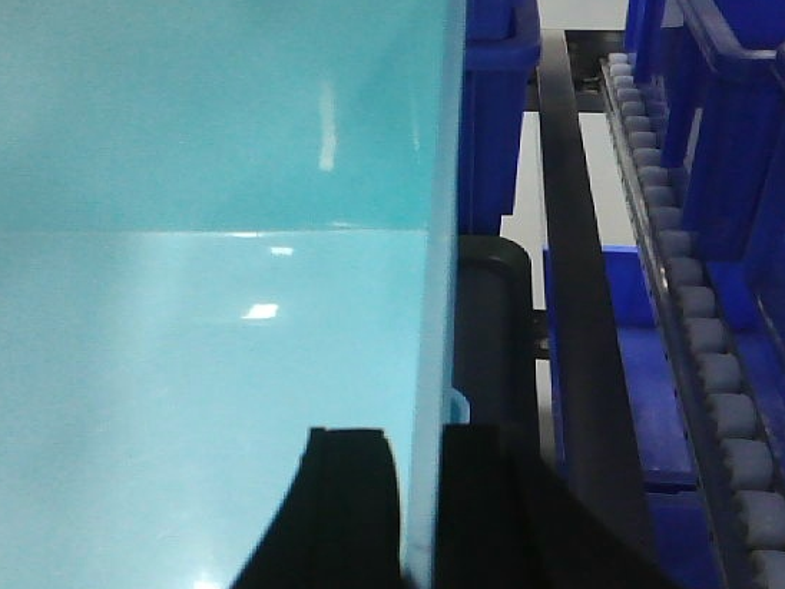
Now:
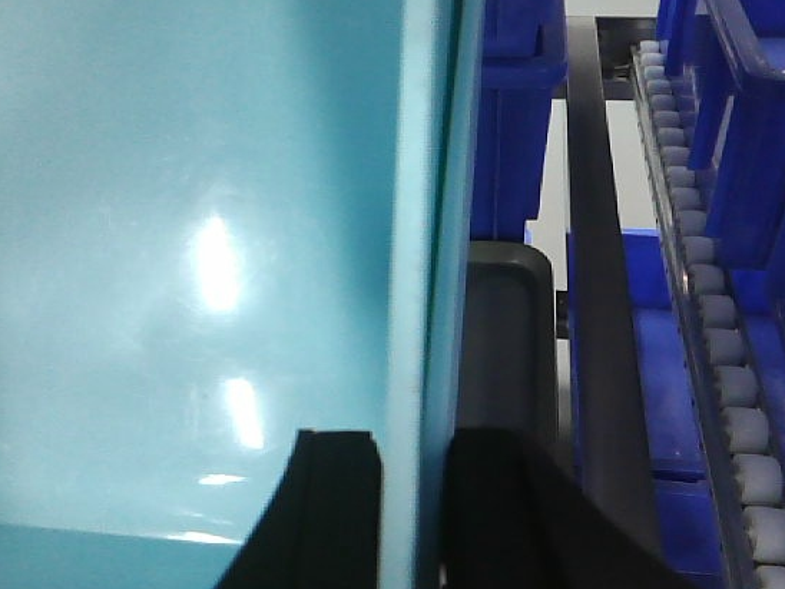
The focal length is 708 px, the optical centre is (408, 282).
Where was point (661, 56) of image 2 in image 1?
[629, 67]
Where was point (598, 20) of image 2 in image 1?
[566, 33]
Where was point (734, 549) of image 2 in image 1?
[726, 536]
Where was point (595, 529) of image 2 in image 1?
on the gripper
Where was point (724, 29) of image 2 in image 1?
[695, 17]
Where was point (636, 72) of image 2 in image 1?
[606, 82]
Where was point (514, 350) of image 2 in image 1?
[493, 341]
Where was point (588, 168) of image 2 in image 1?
[562, 165]
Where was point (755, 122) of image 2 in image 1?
[729, 107]
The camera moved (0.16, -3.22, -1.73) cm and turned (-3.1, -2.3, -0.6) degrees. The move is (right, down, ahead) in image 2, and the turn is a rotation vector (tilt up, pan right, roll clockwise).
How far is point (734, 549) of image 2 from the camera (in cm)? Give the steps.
Same point in image 1: (726, 536)
Lens distortion: small
Corrected for the turn = (726, 536) rotated by (3.1, 2.3, 0.6) degrees = (752, 501)
Disparity in y = 501 − 549 = -48 px
Pixels from centre = 501 − 282 = 219 px
Depth = (focal length × move down − pixels from centre × move ahead) ÷ disparity = (708 × (-3.22) − 219 × (-1.73)) ÷ (-48) = (-2279.76 − (-378.87)) ÷ (-48) = -1900.89 ÷ (-48) = 39.6 cm
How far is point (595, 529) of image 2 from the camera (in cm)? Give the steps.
Same point in image 1: it moves with the camera, so can't triangulate
Depth ≈ 8.6 cm
